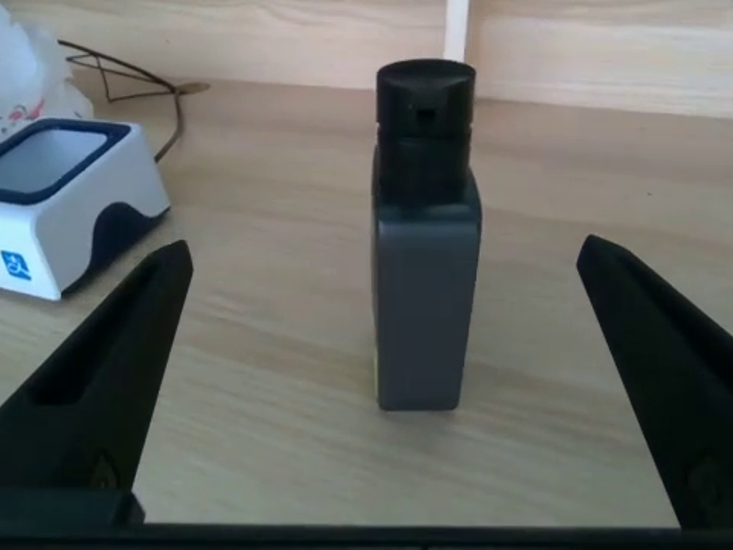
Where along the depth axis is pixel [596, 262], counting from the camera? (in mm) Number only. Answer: 117
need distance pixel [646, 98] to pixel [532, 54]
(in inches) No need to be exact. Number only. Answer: 4
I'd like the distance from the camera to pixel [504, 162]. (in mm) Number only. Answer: 418
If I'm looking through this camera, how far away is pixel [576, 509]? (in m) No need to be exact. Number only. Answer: 0.20
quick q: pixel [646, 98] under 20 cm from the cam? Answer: No
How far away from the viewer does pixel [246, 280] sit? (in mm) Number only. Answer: 311
